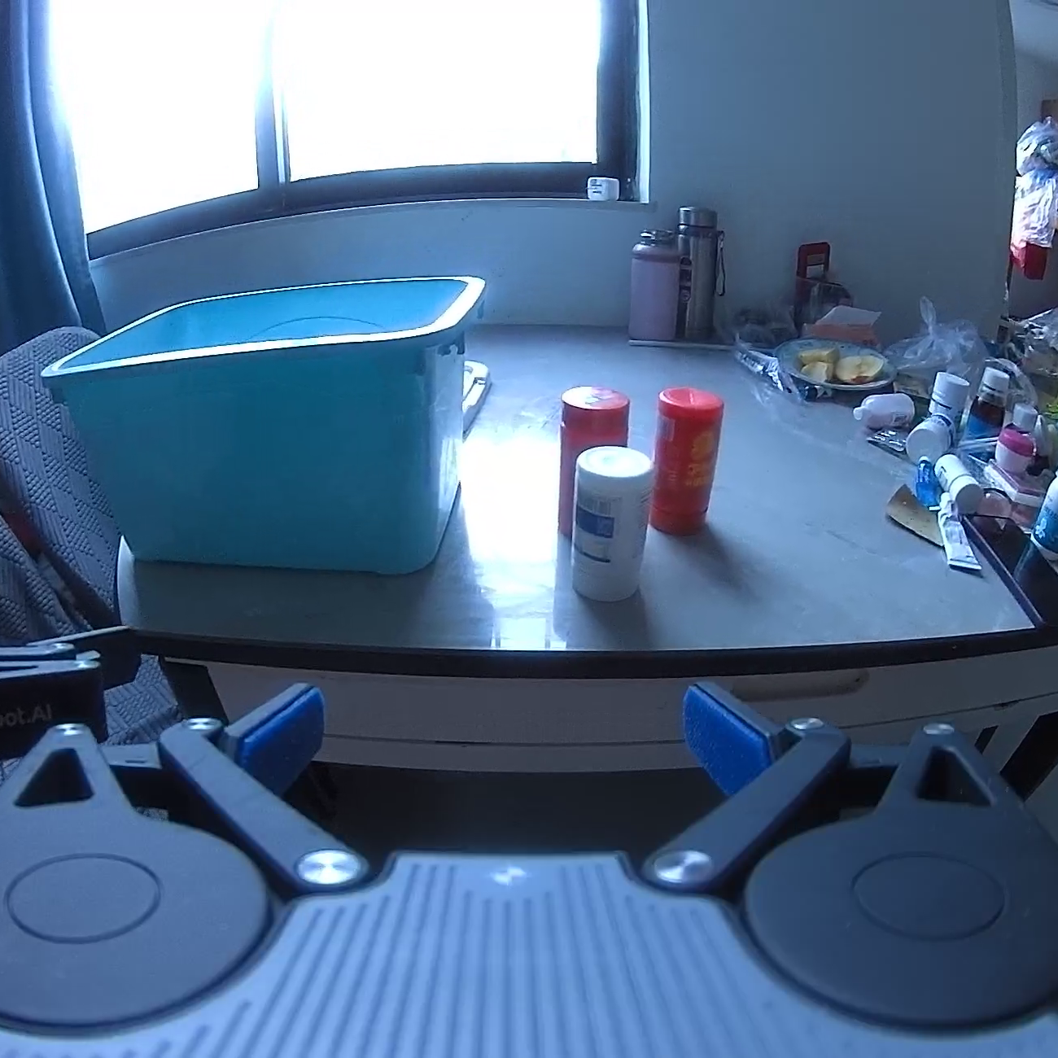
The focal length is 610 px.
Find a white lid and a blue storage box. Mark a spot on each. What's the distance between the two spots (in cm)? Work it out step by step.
White lid: pixel (624, 472), depth ≈ 35.1 cm
Blue storage box: pixel (271, 427), depth ≈ 34.4 cm
Offset in the image plane ≈ 21.4 cm
Depth offset = 35.1 - 34.4 = 0.7 cm
Total distance = √(offset in the image plane² + depth offset²) = √(21.4² + 0.7²) = 21.4 cm
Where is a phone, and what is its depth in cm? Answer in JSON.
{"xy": [1031, 567], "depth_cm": 39.6}
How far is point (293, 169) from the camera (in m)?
1.02
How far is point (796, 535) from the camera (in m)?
0.46
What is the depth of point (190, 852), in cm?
5.2
